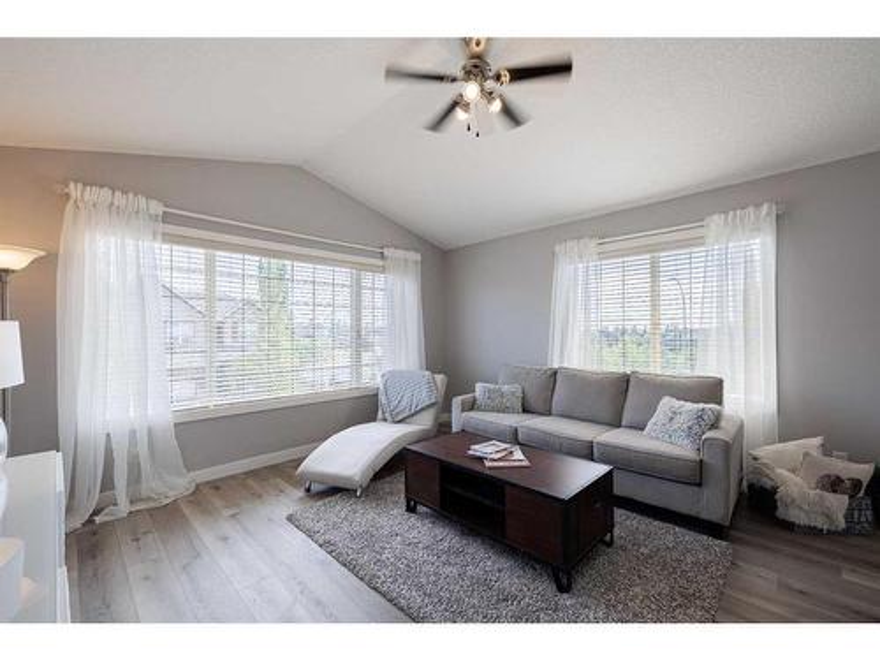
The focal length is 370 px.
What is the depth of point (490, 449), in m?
2.299
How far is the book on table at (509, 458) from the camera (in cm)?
215.0
